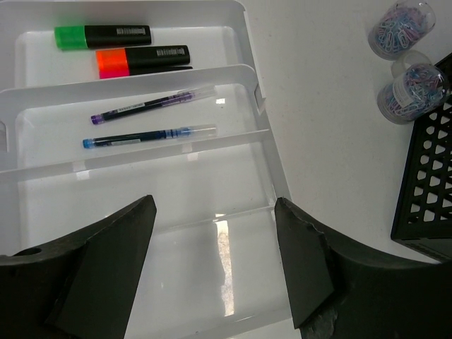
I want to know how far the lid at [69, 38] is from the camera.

0.308m.

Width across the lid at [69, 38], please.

0.031m.

